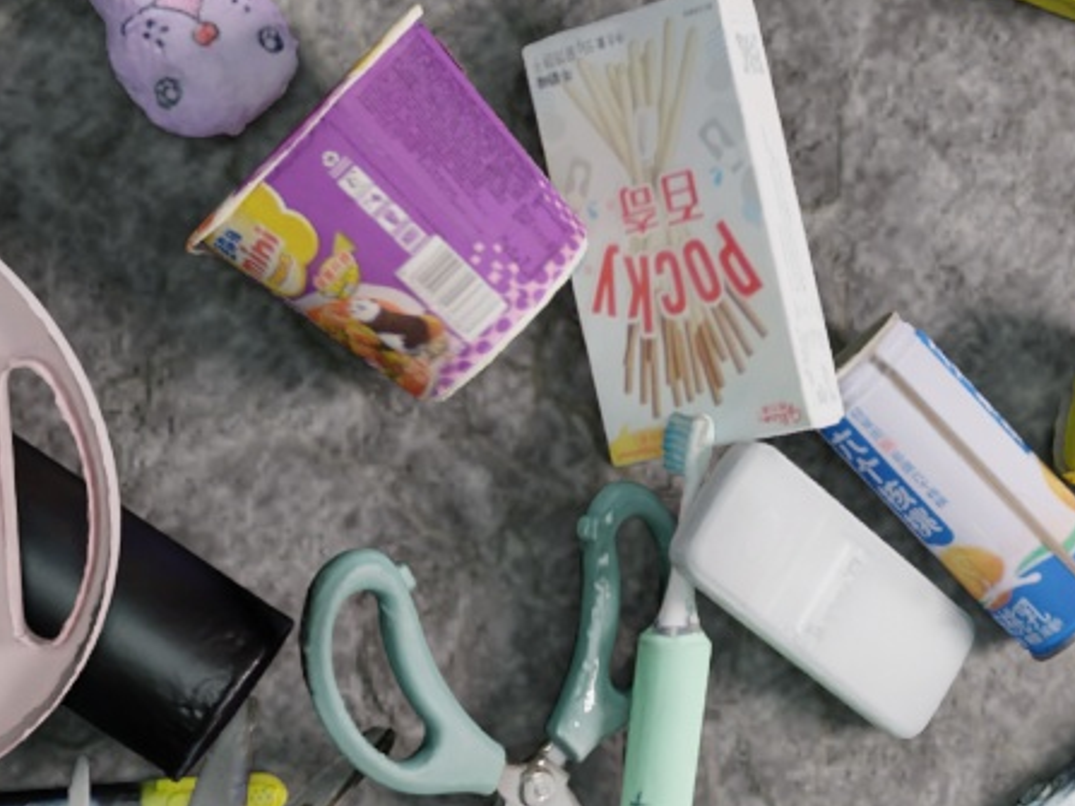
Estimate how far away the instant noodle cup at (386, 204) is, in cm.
75.6
